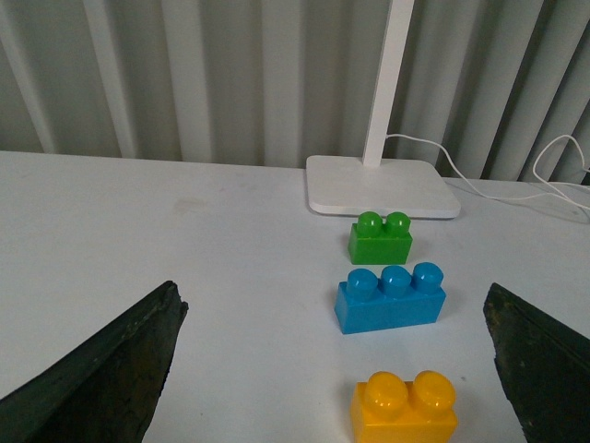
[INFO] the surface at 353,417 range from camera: 25.9 centimeters.
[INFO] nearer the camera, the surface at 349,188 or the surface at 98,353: The surface at 98,353.
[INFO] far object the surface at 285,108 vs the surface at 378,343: The surface at 285,108.
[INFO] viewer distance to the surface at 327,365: 31.4 centimeters.
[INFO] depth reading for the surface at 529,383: 8.2 centimeters.
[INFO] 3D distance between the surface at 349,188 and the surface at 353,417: 34.8 centimeters.
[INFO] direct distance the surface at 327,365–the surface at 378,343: 5.4 centimeters.
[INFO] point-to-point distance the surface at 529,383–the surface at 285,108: 59.2 centimeters.
